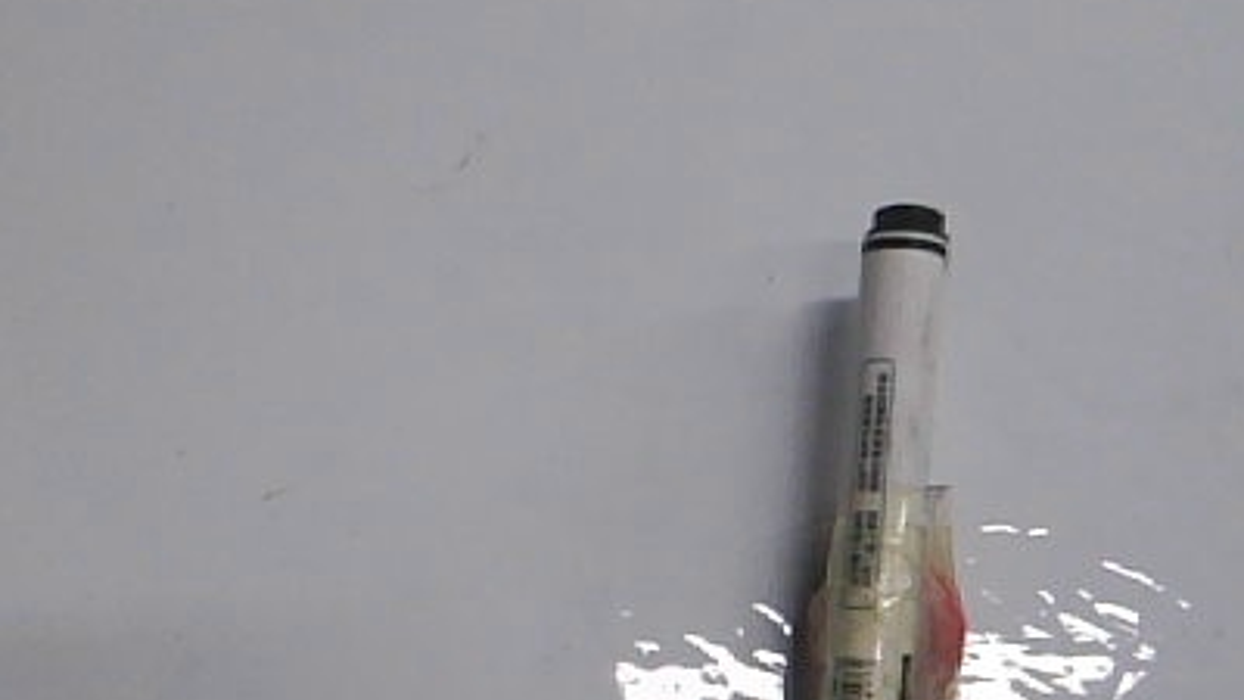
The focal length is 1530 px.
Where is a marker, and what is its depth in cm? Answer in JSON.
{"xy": [872, 598], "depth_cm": 26.3}
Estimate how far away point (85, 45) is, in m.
0.284
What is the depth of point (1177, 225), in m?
0.299
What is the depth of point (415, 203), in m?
0.286
